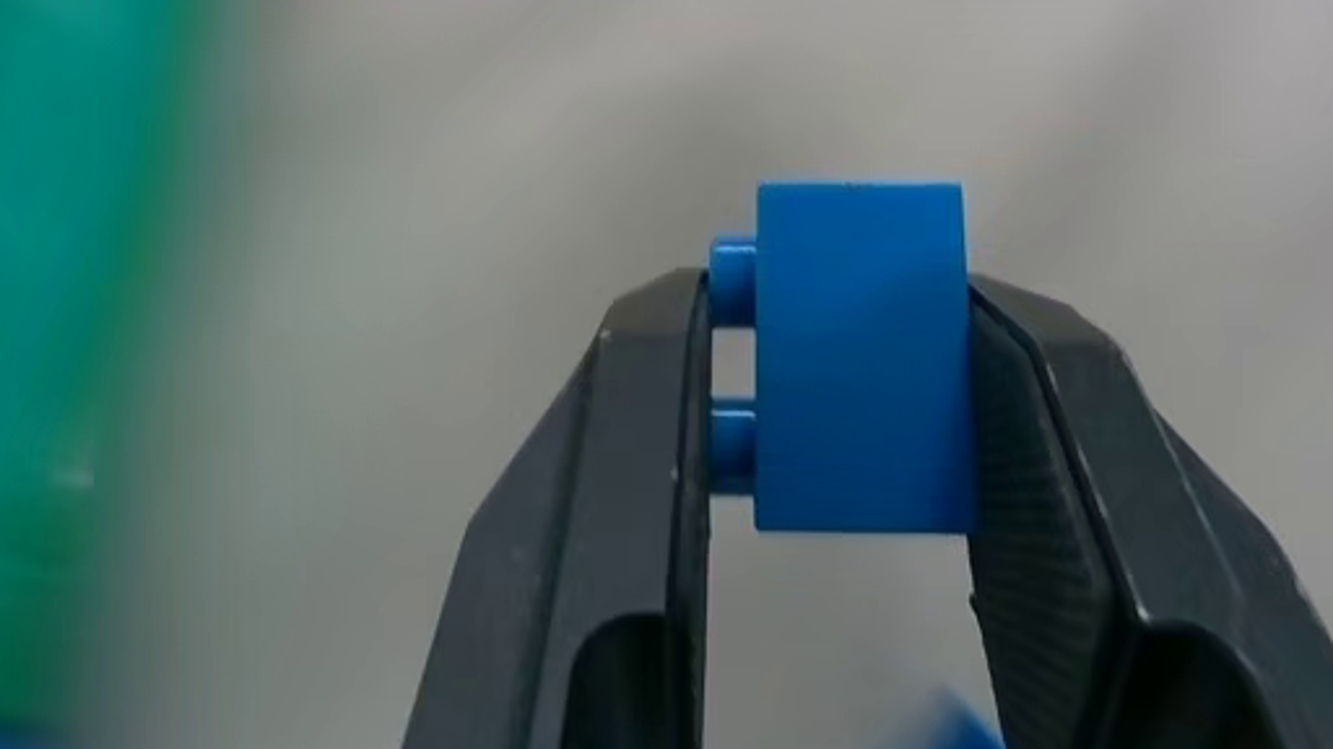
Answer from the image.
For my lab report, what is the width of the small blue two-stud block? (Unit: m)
0.018 m.
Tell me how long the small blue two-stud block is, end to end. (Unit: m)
0.030 m.
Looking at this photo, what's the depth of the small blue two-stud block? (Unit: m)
0.086 m.
